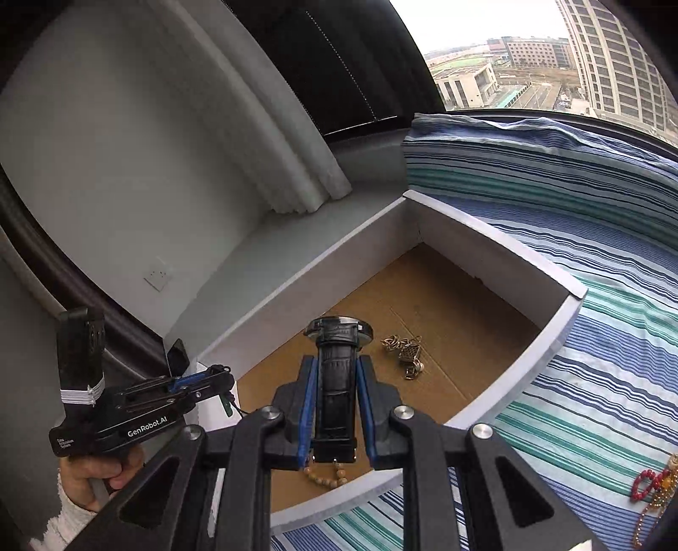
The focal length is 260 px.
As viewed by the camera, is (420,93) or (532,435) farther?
(420,93)

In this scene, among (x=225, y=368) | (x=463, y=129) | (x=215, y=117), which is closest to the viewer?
(x=225, y=368)

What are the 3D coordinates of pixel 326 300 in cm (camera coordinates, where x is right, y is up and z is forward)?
(-1.7, -1.3, 43.5)

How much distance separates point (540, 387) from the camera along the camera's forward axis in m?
0.210

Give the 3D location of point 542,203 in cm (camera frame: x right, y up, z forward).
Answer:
(36.1, 15.7, 33.3)

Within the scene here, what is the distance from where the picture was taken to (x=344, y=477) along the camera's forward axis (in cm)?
25.1

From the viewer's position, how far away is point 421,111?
1.628 feet

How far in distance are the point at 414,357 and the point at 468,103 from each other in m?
0.566

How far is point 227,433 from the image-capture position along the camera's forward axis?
69mm

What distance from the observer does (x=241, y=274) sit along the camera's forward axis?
2.430 ft

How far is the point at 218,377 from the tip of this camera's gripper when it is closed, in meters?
0.132

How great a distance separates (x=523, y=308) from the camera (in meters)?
0.261

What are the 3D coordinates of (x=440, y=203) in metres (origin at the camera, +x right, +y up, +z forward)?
(0.144, 0.124, 0.329)

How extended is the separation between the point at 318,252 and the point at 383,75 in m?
0.487

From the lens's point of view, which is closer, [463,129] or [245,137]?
[463,129]

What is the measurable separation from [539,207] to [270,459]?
509mm

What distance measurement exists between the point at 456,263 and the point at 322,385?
0.332 metres

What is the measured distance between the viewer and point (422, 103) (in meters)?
0.477

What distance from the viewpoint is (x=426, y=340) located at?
0.324m

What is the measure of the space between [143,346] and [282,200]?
669 millimetres

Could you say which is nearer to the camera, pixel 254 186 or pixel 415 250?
pixel 415 250

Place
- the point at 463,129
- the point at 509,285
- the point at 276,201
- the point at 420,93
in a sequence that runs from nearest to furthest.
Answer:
the point at 509,285, the point at 463,129, the point at 420,93, the point at 276,201

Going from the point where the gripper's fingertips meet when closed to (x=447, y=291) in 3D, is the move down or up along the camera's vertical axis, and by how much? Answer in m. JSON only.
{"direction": "up", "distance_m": 0.038}

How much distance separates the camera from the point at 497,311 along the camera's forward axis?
0.956 ft

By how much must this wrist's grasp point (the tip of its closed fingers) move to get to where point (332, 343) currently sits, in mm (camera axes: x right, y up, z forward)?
(-3, 13, -11)

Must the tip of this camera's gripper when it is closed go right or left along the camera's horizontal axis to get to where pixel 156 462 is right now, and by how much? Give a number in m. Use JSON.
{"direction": "left", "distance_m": 0.051}

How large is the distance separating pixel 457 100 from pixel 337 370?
0.645m
